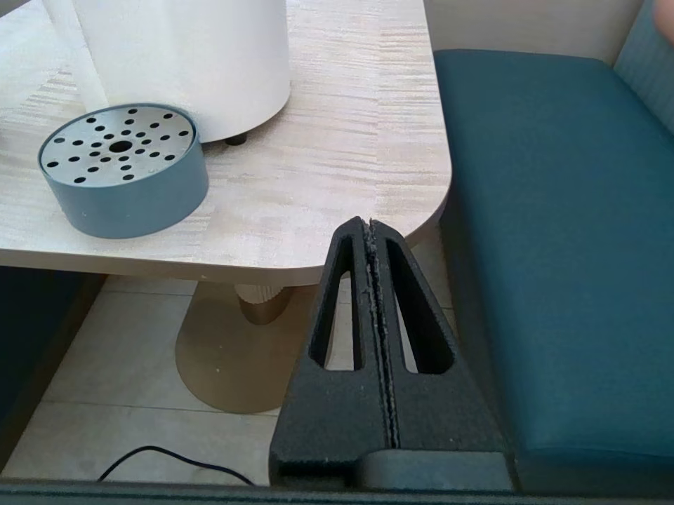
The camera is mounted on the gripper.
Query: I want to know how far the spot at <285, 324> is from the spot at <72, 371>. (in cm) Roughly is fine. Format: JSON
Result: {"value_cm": 53}
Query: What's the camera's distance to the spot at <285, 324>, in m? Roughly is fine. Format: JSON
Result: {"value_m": 1.18}
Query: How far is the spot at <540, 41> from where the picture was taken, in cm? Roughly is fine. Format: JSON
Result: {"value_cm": 132}
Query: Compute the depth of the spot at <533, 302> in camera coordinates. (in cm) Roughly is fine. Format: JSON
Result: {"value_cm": 69}
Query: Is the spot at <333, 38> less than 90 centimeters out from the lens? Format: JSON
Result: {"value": true}
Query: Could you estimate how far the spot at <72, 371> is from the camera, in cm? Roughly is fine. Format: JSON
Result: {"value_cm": 107}
